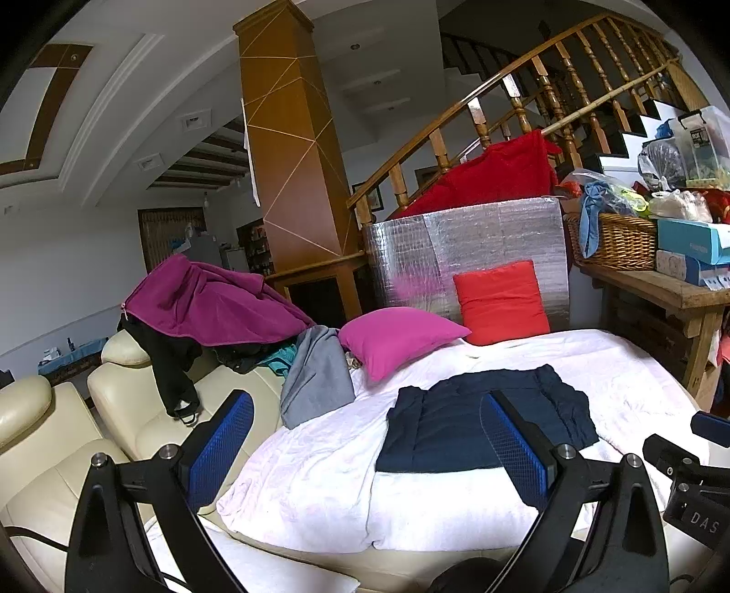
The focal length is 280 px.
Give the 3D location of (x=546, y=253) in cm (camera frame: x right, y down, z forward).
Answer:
(86.1, -27.3, 109.6)

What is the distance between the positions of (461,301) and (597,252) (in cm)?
65.5

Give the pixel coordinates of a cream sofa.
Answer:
(68, 438)

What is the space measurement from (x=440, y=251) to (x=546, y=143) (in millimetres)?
813

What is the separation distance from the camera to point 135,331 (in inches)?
23.14

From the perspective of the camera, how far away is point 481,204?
3.734 ft

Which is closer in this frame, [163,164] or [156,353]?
[156,353]

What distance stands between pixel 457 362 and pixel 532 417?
43.1 centimetres

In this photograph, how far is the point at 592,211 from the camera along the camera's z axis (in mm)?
693

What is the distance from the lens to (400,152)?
4.036 ft

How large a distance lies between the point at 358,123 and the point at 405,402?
174.07 inches

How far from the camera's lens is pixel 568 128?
0.934m

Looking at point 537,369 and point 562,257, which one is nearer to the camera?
point 537,369

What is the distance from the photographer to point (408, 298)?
4.560ft

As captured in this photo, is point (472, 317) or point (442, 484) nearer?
point (442, 484)

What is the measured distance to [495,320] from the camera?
1.088 meters

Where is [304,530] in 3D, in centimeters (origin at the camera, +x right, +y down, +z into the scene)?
(-11.9, 43.3, 42.1)

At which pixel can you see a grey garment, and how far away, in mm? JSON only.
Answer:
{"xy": [315, 374], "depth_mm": 920}

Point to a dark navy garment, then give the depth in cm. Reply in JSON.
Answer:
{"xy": [456, 424], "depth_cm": 53.4}

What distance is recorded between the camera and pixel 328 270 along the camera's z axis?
4.034 feet
